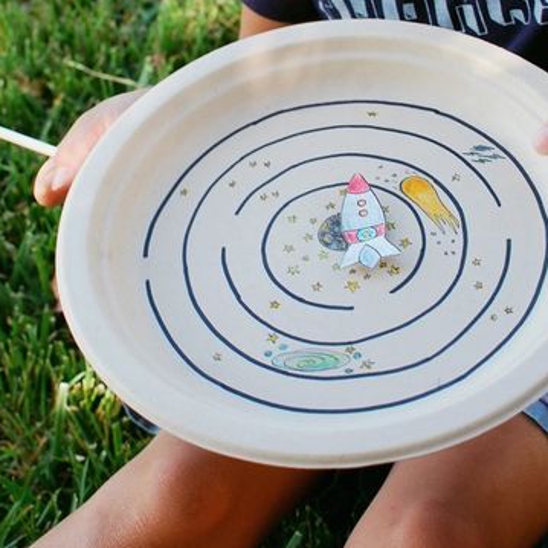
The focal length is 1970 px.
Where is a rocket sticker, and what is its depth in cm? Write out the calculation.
Position in the image: (364, 226)
Endpoints: (356, 174), (370, 267)
Span in the image = sqrt((370 - 356)^2 + (267 - 174)^2) = 94 px
True span ≈ 4.2 cm
Distance = focal length * true span / span in the image = 1970 * 4.2 / 94 = 88.0 cm
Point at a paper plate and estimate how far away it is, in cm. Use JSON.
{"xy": [269, 246], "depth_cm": 88.6}
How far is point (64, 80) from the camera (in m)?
1.257
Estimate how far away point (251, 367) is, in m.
0.844
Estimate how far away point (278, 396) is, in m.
0.827
